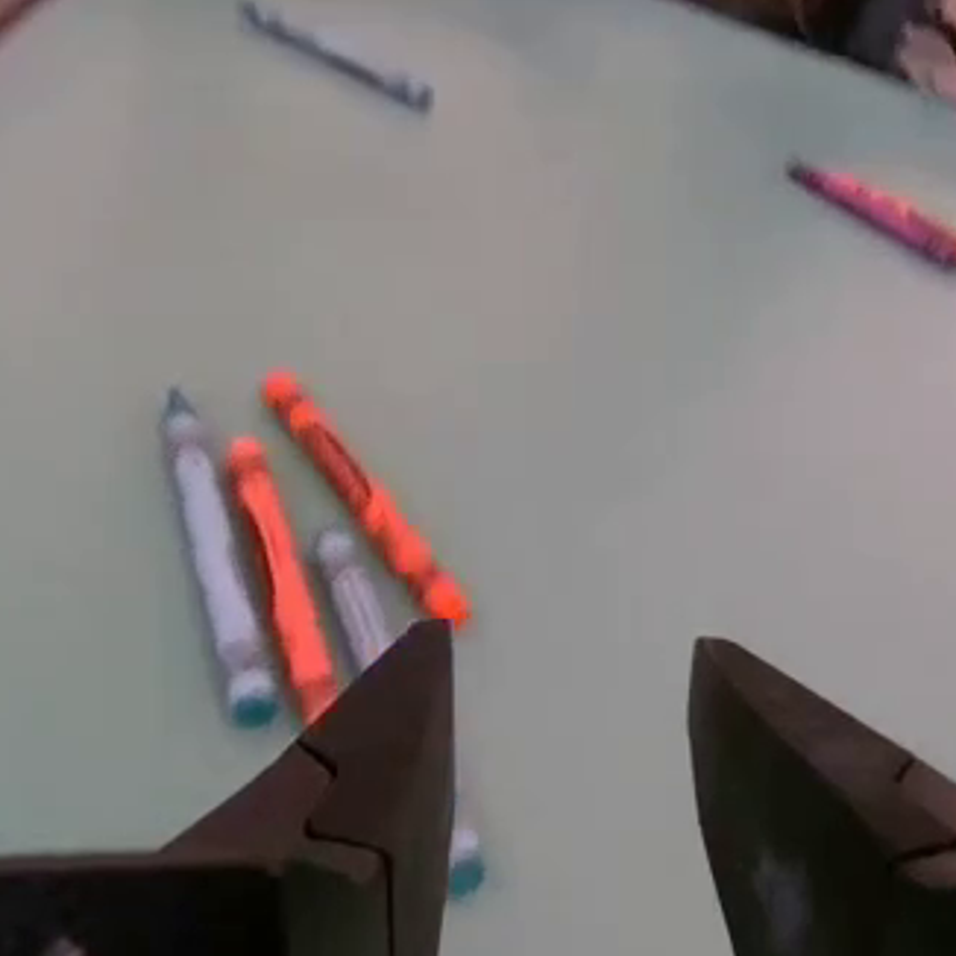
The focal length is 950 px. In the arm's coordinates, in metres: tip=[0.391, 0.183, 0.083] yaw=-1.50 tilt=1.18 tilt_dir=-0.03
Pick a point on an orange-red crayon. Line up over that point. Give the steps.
Orange-red crayon: pixel (403, 546)
Going straight down, the gripper lands at: (441, 954)
Gap right in the picture ≈ -0.015 m
Gap up in the picture ≈ 0.084 m
Picture right, in the arm's axes = (cos(yaw), sin(yaw)) = (cos(-1.50), sin(-1.50)) = (0.071, -0.997)
Picture up, in the arm's axes = (-sin(yaw), cos(yaw)) = (0.997, 0.071)
Move = gap right · picture right + gap up · picture up = -0.015 · (0.071, -0.997) + 0.084 · (0.997, 0.071) = (0.083, 0.021) m
Target = tip + move = (0.391, 0.183) + (0.083, 0.021) = (0.474, 0.204) m
Distance to move = √(0.083² + 0.021²) = 0.086 m
Lined up already (within 0.02 m)? 0.086 ≥ 0.02, so no
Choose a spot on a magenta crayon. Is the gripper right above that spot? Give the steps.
Magenta crayon: pixel (840, 189)
Going straight down, the gripper lands at: (441, 954)
Gap right in the picture ≈ 0.161 m
Gap up in the picture ≈ 0.337 m
Picture right, in the arm's axes = (cos(yaw), sin(yaw)) = (cos(-1.50), sin(-1.50)) = (0.071, -0.997)
Picture up, in the arm's axes = (-sin(yaw), cos(yaw)) = (0.997, 0.071)
Move = gap right · picture right + gap up · picture up = 0.161 · (0.071, -0.997) + 0.337 · (0.997, 0.071) = (0.347, -0.137) m
Target = tip + move = (0.391, 0.183) + (0.347, -0.137) = (0.738, 0.046) m
Distance to move = √(0.347² + (-0.137)²) = 0.373 m
Lined up (within 0.02 m)? 0.373 ≥ 0.02, so no
